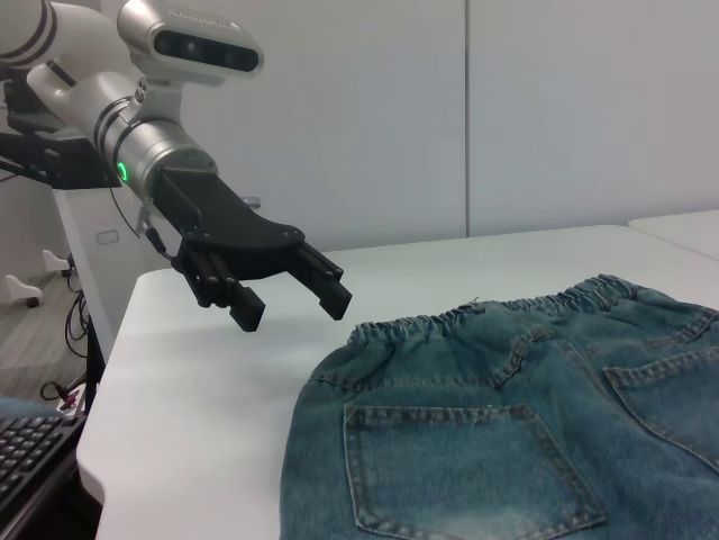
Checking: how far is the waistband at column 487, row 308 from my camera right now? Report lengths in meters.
0.522 meters.
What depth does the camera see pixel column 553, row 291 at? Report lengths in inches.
24.7 inches.
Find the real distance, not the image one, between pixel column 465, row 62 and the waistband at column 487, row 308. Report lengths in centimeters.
34.8 centimeters.
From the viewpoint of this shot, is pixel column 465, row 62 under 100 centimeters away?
Yes.
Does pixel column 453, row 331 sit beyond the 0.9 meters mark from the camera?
No.
